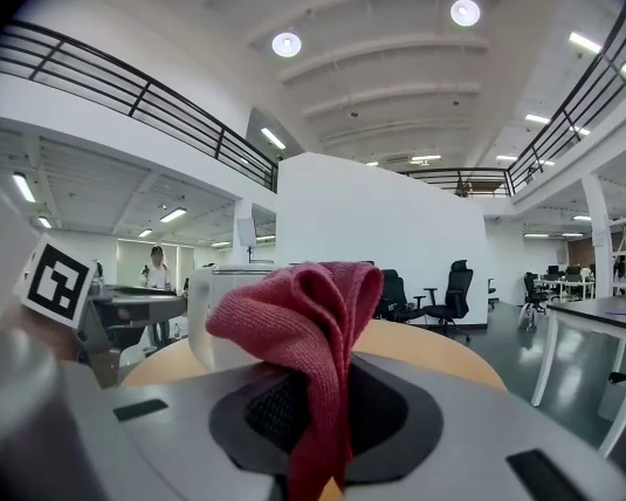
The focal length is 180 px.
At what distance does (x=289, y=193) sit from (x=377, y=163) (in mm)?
5306

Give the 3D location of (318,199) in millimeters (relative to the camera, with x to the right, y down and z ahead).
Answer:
(109, -1031, 3540)

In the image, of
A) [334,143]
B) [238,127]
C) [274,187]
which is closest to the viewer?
[238,127]

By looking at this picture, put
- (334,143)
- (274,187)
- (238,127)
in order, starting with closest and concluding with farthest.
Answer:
(238,127)
(274,187)
(334,143)

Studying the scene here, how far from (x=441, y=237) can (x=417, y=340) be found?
8.998 ft

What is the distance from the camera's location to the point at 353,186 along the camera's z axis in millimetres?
3275

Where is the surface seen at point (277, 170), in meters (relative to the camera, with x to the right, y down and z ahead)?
(-0.880, -1.977, 4.210)

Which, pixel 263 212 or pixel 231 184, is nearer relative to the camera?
pixel 231 184

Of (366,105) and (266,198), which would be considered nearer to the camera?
(266,198)

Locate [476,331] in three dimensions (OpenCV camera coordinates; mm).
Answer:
(2687, 1304, 2036)

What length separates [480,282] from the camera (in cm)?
219.0

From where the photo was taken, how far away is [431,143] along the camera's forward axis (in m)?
5.807

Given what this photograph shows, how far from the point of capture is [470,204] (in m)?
2.416

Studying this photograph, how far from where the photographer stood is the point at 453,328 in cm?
216.9

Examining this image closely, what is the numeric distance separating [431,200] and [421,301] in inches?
69.54

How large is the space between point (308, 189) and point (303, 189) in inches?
4.51

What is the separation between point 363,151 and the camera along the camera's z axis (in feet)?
22.939

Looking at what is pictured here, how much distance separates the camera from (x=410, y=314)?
6.387ft

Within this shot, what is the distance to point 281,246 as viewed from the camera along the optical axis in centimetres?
380.3

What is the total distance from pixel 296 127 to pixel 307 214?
3.438 metres

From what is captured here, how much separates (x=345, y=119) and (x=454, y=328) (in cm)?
682.0

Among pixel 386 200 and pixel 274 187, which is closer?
pixel 386 200

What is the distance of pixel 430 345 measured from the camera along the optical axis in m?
0.488
